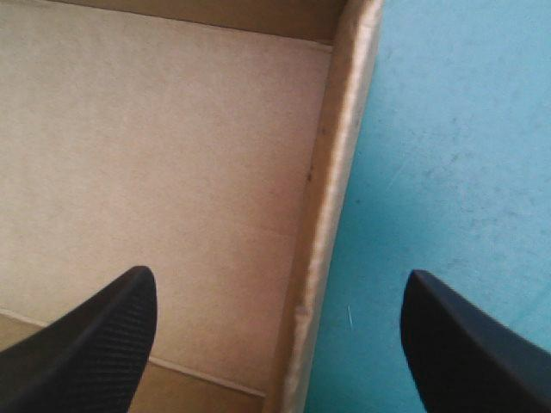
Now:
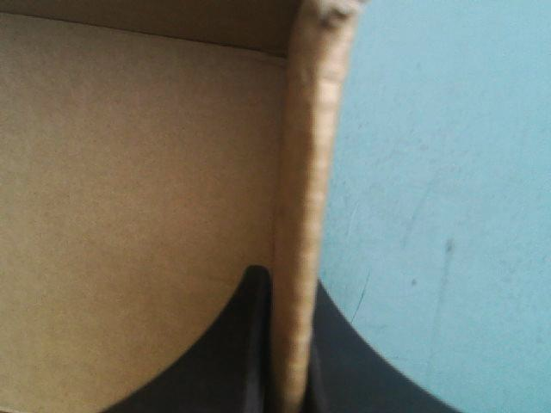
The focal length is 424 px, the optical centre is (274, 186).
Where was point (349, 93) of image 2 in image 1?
[423, 87]
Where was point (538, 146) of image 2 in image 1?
out of view
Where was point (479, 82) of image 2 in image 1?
out of view
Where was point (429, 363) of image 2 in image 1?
out of view
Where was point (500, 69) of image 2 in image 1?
out of view
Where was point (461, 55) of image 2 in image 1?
out of view
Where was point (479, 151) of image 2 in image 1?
out of view
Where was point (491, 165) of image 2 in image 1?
out of view
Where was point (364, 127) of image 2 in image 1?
[439, 152]
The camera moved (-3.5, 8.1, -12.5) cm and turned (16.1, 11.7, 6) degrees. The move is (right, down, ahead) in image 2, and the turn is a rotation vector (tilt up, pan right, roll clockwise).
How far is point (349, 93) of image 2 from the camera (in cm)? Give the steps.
Match in image 1: (423, 87)
Lens distortion: small
Corrected for the turn = (423, 87) rotated by (-16.1, -11.7, -6) degrees = (324, 200)
Shift in y = 200 − 93 = 107 px
Pixels from centre = 200 − 186 = 14 px
Depth = (focal length × move down − pixels from centre × move ahead) / shift = (424 × 8.1 − 14 × (-12.5)) / 107 = (3434.4 − (-175)) / 107 = 3609.4 / 107 = 33.7 cm
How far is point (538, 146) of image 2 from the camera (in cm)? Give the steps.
Match in image 1: out of view, so can't triangulate
Depth ≈ 32.8 cm
